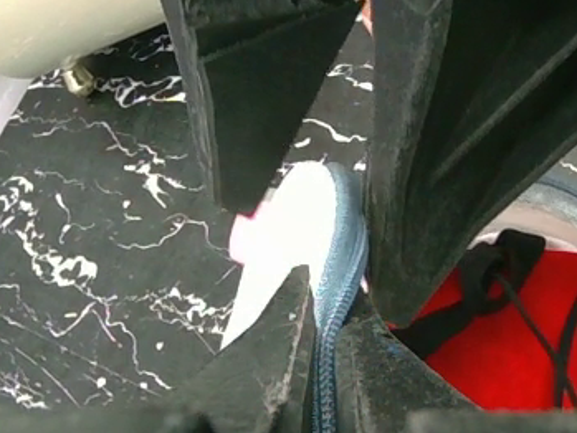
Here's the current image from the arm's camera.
Distance of the red bra at [524, 352] from the lens?
(A) 8 inches
(B) 11 inches
B
What depth would a depth sensor at the camera report for the spot at [81, 245]?
(A) 22 inches
(B) 13 inches
A
What's the camera depth reading for the spot at [187, 70]?
(A) 7 inches
(B) 11 inches
(C) 17 inches
A
Pick the nearer of the spot at [232, 410] and the spot at [319, 50].
(A) the spot at [232, 410]
(B) the spot at [319, 50]
A
Does the spot at [190, 142] fall at a range of less than 30 inches from the camera?
(A) Yes
(B) No
A
Tell me how far it is between the spot at [81, 245] and the red bra at [524, 352].
(A) 15 inches
(B) 9 inches
(C) 25 inches
A
Work out how far the spot at [557, 96] is from the camera's viewpoint.
(A) 2 inches
(B) 6 inches
(C) 3 inches
B
